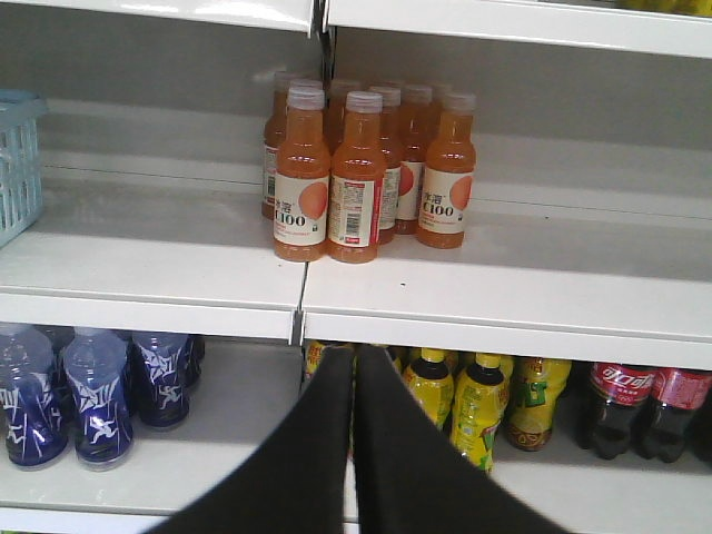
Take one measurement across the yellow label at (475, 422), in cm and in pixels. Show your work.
Physical size ≈ 5.5 cm
Opposite edges: (453, 417), (497, 427)
Apparent size = √((497 - 453)² + (427 - 417)²) = 45 px
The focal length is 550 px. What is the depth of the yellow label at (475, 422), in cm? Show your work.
Distance from the camera = focal length × physical size / apparent size = 550 × 5.5 / 45 = 67.2 cm
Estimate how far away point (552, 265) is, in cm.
71.0
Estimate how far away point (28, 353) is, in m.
0.656
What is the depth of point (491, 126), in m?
0.826
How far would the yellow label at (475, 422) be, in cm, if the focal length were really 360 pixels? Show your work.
Distance from the camera = focal length × physical size / apparent size = 360 × 5.5 / 45 = 44.0 cm
